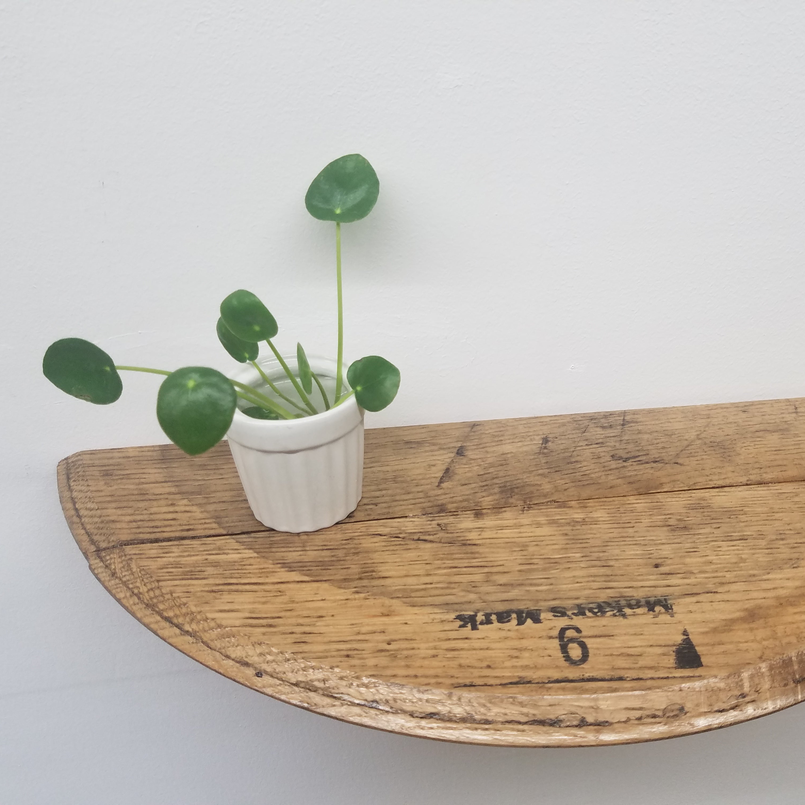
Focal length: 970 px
### Need depth of the potted plant at (267, 392) from the camera. Roughly is fine. Tell me briefly.
582 mm from the camera.

### Of the wooden plank at (563, 565) and the green round leaf at (196, 407), which lies nearer to the camera? Tell me briefly.
The closer one is the green round leaf.

### From the camera, how far is the plant stem at (339, 311)? Roughly is fine. Tell me briefly.
Roughly 557 mm from the viewpoint.

### I'd like the distance from the camera to the white ceramic pot at (299, 454). Roughly is fine. Tell me briefly.
Close to 546 mm.

### distance from camera to pixel (780, 167)? Roughly is fine. Tell me briefly.
Close to 637 mm.

### need distance the plant stem at (339, 311) to the potted plant at (267, 392)
Roughly is fine. Tell me briefly.
Around 71 mm.

